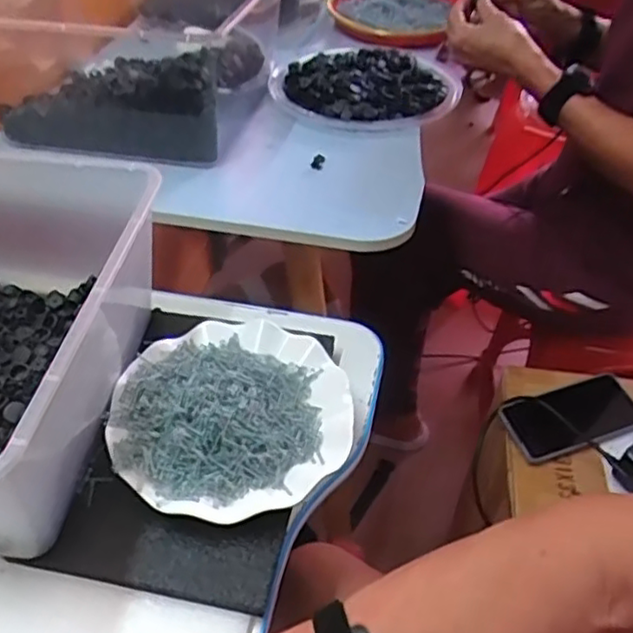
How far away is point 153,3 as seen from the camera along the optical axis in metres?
1.07

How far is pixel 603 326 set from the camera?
90.5 cm

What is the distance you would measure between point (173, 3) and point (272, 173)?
19.52 inches

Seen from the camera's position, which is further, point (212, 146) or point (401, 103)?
point (401, 103)

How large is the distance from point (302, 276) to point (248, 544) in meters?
0.41

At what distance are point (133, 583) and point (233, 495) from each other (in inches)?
3.38

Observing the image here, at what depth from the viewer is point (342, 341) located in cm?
61.5

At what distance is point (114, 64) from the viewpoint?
935 mm

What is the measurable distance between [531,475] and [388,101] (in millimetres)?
466

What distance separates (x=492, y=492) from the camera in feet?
2.72

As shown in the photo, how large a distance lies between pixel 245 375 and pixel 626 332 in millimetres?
619

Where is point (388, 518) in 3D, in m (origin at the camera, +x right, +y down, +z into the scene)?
(0.128, 0.361, 1.190)

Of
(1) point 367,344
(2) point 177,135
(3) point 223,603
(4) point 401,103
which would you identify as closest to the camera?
(3) point 223,603

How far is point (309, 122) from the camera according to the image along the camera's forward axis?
0.80m

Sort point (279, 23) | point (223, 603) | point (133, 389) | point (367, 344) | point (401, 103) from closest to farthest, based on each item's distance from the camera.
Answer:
point (223, 603)
point (133, 389)
point (367, 344)
point (401, 103)
point (279, 23)

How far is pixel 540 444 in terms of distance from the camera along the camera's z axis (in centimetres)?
76.7

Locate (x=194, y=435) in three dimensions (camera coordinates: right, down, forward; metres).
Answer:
(-0.089, 0.087, 0.485)

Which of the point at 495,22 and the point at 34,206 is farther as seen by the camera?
the point at 495,22

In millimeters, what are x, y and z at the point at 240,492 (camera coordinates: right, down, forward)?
(-54, 124, 470)

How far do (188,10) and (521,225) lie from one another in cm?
62.1

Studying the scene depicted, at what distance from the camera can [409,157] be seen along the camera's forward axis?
748 mm

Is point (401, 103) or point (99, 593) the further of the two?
point (401, 103)

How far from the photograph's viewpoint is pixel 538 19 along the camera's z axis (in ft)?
2.74
